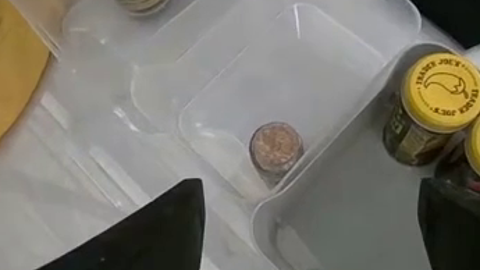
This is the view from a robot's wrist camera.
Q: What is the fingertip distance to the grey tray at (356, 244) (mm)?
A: 264 millimetres
